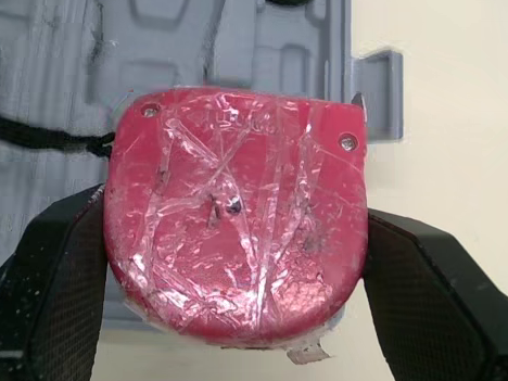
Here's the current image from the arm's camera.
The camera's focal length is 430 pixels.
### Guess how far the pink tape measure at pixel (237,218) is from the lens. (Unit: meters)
0.089 meters from the camera.

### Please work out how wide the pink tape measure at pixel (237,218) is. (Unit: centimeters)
My estimate is 5.6 centimeters.

